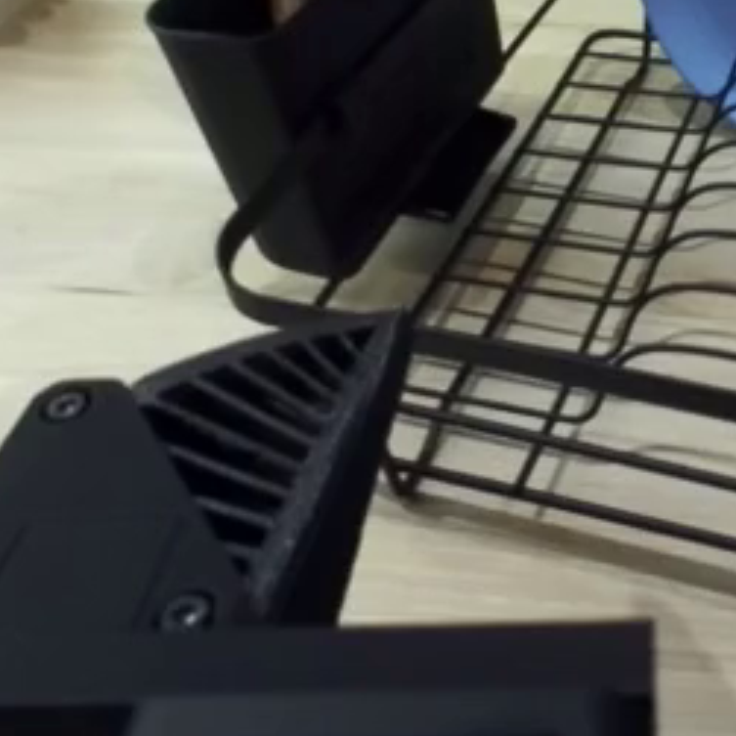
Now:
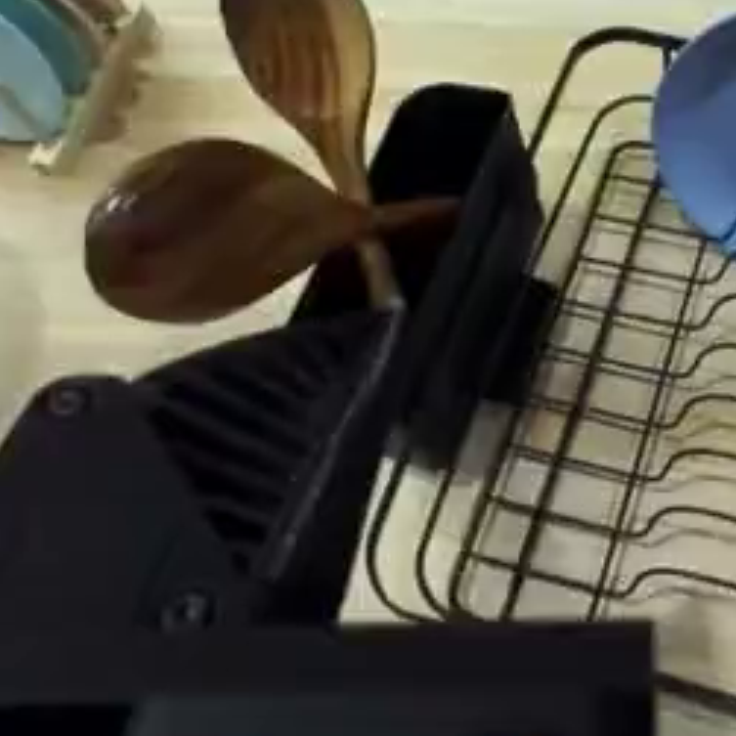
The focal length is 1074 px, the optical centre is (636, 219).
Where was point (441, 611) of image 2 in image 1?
hidden
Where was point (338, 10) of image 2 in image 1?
out of view
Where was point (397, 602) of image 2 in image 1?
hidden
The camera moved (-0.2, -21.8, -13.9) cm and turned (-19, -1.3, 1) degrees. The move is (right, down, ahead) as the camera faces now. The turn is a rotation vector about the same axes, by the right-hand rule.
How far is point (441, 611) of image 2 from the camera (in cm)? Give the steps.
Match in image 1: hidden, so can't triangulate
Estimated depth: about 49.8 cm
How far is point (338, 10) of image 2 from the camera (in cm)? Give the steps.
Match in image 1: out of view, so can't triangulate
Estimated depth: about 43.4 cm
